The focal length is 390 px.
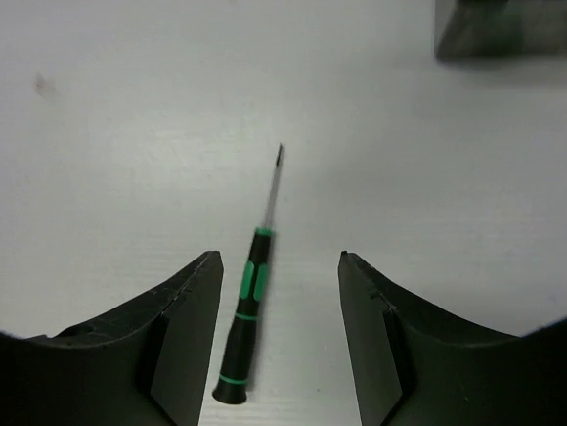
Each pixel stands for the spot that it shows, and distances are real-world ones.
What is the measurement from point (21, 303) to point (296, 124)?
8.37 inches

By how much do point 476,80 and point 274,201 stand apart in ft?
0.418

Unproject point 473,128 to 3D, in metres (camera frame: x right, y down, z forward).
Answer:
(0.101, -0.045, 0.204)

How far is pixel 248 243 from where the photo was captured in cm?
22.4

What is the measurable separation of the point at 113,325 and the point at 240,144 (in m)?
0.162

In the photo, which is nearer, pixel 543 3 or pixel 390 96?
pixel 543 3

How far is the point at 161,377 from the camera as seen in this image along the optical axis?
8.0cm

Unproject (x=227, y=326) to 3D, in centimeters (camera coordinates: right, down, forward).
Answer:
(-3.3, 6.6, 22.5)

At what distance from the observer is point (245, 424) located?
0.724 ft

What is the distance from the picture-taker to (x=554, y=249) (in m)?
0.196

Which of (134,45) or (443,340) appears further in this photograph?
(134,45)

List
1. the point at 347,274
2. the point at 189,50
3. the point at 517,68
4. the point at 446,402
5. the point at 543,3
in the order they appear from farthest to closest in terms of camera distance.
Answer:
the point at 189,50 > the point at 517,68 > the point at 543,3 > the point at 347,274 > the point at 446,402

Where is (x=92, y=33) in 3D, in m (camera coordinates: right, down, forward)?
(-0.125, -0.117, 0.246)

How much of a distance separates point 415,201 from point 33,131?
24.7cm

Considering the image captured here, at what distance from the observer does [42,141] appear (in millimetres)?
250

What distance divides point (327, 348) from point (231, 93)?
0.157 m

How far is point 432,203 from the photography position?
207 millimetres

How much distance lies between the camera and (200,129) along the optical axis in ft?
0.757

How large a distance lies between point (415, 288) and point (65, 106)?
244 mm

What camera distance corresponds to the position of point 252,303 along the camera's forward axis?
21.3 centimetres

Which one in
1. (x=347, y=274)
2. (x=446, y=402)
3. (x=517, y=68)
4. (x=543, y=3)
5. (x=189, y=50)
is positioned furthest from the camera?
(x=189, y=50)

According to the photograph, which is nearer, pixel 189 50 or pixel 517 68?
pixel 517 68

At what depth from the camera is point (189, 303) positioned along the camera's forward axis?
3.95 inches
